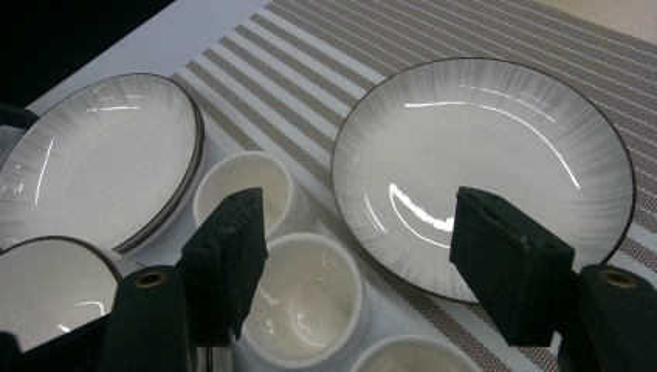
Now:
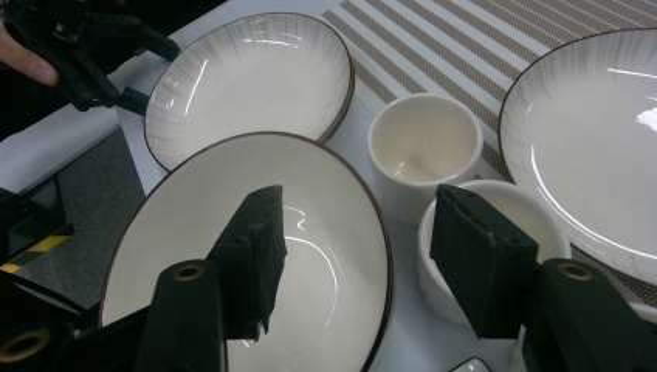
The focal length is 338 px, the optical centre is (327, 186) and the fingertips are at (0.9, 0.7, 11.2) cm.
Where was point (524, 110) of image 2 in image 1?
[359, 143]
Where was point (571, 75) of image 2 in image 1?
[399, 105]
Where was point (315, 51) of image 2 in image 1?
[171, 111]
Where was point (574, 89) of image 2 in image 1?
[404, 116]
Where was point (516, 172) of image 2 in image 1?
[349, 206]
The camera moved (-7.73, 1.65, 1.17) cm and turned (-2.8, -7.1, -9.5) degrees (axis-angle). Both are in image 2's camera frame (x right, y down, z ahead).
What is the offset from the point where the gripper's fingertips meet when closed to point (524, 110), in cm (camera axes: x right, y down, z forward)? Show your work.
Same point in image 1: (359, 143)
Lens distortion: small
Without the rotation = (359, 143) rotated by (2.8, 7.1, 9.5) degrees = (410, 135)
Shift in x = 410 - 524 = -114 px
Pixels from centre = 410 - 327 = 83 px
Depth = (focal length * move right - pixels from centre * move ahead) / shift = (338 * (-7.73) - 83 * 1.17) / (-114) = (-2612.74 - 97.11) / (-114) = -2709.85 / (-114) = 23.8 cm
Right of the camera = (x - centre x) * depth / focal length = (524 - 327) * 23.8 / 338 = 13.9 cm
Down from the camera = (y - centre y) * depth / focal length = (110 - 186) * 23.8 / 338 = -5.4 cm
Offset = (right, down, depth) - fingertips = (13.9, -5.4, 23.8) - (0.9, 0.7, 11.2) = (13.0, -6.1, 12.6) cm
Between the fingers? no
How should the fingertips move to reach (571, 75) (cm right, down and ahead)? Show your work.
Same point in image 1: (399, 105)
Lens distortion: small
Without the rotation = (399, 105) rotated by (2.8, 7.1, 9.5) degrees = (460, 101)
Shift in x = 460 - 571 = -111 px
Pixels from centre = 460 - 327 = 133 px
Depth = (focal length * move right - pixels from centre * move ahead) / shift = (338 * (-7.73) - 133 * 1.17) / (-111) = (-2612.74 - 155.61) / (-111) = -2768.35 / (-111) = 24.9 cm
Right of the camera ≈ 18.1 cm
Down from the camera ≈ -8.3 cm
Offset = (right, down, depth) - fingertips = (18.1, -8.3, 24.9) - (0.9, 0.7, 11.2) = (17.2, -9.0, 13.7) cm
Between the fingers? no
